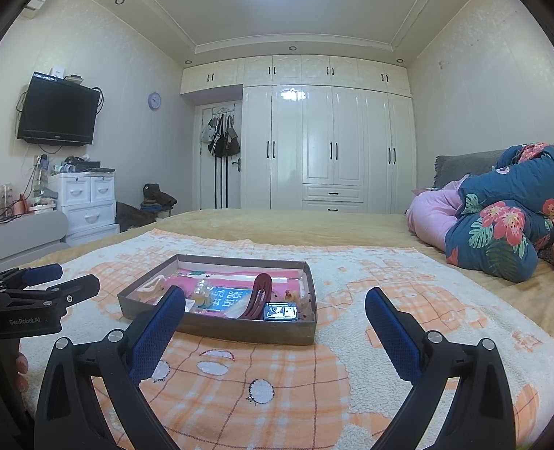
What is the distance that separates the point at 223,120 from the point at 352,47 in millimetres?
2239

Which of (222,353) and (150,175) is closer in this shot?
(222,353)

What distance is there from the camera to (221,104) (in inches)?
125.24

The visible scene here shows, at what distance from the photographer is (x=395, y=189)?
8.533 feet

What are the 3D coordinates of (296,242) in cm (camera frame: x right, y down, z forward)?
(6.9, 6.2, 79.4)

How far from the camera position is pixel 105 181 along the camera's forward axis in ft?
4.360

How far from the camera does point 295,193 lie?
2795 mm

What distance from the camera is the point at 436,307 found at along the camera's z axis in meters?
0.303

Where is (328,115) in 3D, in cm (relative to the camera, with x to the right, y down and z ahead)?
(66.8, -141.0, 257.2)

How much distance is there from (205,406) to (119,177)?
2.384 metres

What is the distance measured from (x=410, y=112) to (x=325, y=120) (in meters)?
1.267

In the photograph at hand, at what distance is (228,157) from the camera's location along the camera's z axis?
330.2cm

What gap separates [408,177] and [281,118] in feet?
6.035

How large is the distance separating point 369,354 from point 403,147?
3007 mm

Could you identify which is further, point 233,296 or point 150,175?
point 150,175

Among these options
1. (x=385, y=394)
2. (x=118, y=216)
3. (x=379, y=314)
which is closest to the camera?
(x=379, y=314)

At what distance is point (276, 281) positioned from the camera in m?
0.451

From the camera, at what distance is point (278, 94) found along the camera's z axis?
102.05 inches

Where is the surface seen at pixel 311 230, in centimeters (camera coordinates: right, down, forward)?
(15.7, 2.6, 101.3)

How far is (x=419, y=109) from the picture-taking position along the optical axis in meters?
2.217

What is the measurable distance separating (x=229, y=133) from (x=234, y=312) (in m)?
3.333

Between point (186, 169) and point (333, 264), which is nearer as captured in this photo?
point (333, 264)

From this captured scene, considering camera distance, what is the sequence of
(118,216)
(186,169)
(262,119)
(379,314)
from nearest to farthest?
(379,314) < (118,216) < (262,119) < (186,169)
